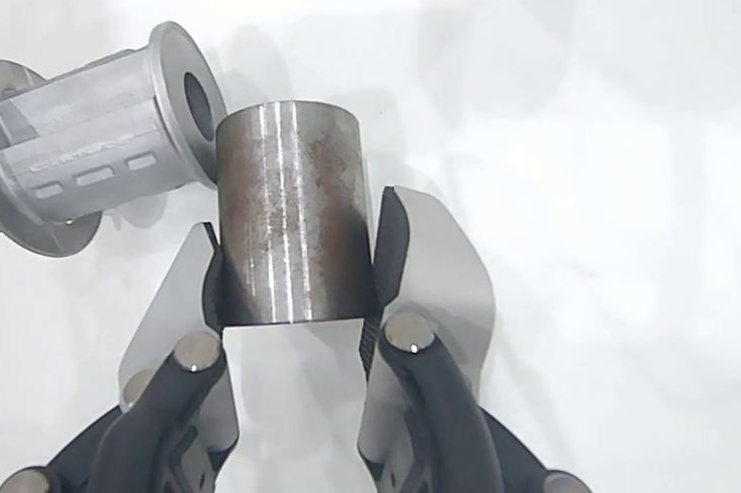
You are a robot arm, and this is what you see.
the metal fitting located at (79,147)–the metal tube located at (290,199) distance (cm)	6
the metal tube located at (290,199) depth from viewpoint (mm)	107
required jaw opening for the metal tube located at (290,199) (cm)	3
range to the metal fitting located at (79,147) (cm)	12
